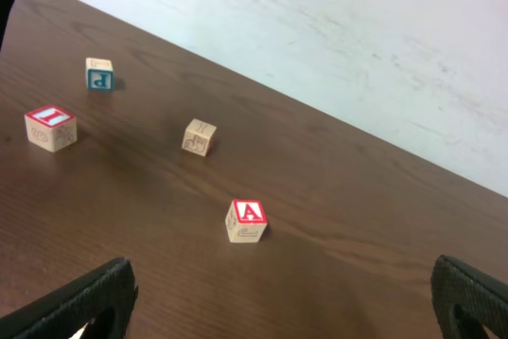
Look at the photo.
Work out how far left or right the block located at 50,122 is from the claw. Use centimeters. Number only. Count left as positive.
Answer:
21.6
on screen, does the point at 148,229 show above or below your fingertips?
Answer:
above
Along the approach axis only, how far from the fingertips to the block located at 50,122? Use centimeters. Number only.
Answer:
20.5
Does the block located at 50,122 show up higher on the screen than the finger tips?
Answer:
yes
